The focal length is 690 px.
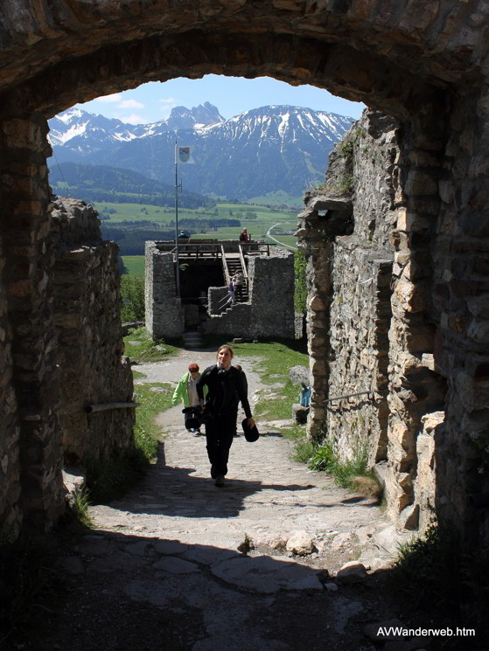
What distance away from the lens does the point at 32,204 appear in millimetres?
4570

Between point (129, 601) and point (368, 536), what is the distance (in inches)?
77.3

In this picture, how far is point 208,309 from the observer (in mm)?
26812

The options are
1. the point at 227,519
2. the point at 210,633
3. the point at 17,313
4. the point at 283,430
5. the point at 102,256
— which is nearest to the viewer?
the point at 210,633

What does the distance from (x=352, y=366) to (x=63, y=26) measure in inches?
218

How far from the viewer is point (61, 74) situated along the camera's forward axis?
4.27 m

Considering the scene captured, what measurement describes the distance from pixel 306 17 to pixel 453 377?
7.53 ft

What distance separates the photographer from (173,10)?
354 cm

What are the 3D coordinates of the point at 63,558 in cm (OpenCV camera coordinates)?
(-121, 156, 462)

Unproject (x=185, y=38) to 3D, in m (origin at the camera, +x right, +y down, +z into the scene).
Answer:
(-0.36, -1.74, 4.20)

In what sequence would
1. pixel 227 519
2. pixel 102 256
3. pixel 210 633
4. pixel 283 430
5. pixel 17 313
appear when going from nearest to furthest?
pixel 210 633 < pixel 17 313 < pixel 227 519 < pixel 102 256 < pixel 283 430

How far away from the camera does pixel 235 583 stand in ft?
14.7

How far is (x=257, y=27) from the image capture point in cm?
403

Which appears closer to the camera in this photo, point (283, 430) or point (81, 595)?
point (81, 595)

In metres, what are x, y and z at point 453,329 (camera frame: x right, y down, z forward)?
(1.32, 0.03, 4.38)

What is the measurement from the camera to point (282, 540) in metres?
5.21

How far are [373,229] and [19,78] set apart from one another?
4550mm

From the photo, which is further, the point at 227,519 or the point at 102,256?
the point at 102,256

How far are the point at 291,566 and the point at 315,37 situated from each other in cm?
344

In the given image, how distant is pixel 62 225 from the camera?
6934 mm

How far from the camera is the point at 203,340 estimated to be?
25.6 m

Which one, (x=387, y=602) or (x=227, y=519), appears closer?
(x=387, y=602)

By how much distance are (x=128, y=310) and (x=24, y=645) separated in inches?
1388
